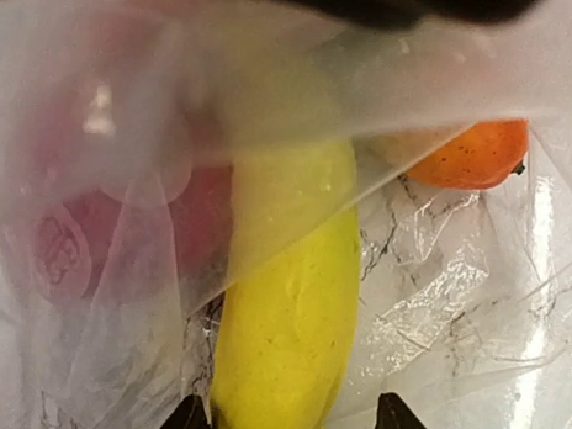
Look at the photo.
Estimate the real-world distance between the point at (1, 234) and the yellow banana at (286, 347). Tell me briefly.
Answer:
Roughly 182 millimeters.
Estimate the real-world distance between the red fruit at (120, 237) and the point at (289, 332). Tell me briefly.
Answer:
Roughly 114 millimeters.
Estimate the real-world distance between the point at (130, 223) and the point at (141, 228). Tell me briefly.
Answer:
Roughly 6 millimeters.
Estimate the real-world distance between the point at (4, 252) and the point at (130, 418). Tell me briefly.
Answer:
Roughly 109 millimeters.
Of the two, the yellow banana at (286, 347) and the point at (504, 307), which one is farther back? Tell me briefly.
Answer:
the point at (504, 307)
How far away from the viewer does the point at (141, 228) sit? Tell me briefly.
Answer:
About 172 millimeters from the camera.
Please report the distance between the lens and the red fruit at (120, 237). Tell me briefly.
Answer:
173 millimeters from the camera.
